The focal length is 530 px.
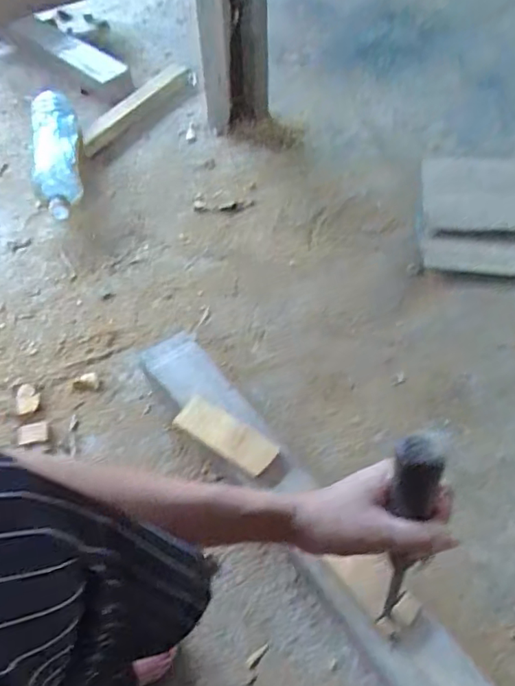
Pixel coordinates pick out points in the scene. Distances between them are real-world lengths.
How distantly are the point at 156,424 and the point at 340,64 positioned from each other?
0.907 metres

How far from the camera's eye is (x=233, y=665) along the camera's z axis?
51.6 cm

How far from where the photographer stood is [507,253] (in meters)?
0.792

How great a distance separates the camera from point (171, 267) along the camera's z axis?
82.0cm

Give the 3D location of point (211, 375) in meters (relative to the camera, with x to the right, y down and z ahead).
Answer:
(-0.056, 0.040, 0.647)

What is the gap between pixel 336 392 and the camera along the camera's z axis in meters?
0.686

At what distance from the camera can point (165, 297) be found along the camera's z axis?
78.4 cm

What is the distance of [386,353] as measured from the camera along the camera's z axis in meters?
0.710

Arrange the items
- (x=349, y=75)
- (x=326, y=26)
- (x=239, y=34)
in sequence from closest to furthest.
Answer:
(x=239, y=34)
(x=349, y=75)
(x=326, y=26)

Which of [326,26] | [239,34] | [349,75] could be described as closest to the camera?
[239,34]

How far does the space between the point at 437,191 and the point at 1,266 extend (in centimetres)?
71.5

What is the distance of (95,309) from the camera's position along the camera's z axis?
78.0cm

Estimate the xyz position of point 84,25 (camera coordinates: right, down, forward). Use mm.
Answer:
(-439, -807, 1344)

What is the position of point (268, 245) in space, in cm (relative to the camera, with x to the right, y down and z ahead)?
(1.8, -15.4, 83.9)

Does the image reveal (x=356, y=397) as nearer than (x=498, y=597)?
No

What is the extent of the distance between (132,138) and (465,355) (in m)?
0.723

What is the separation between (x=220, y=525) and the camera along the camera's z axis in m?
0.367

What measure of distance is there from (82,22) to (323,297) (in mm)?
1080

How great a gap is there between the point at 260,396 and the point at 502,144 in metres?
0.666

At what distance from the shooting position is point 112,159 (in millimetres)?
982

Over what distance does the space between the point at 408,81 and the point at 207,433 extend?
0.911 meters

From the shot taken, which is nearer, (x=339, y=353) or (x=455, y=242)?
(x=339, y=353)
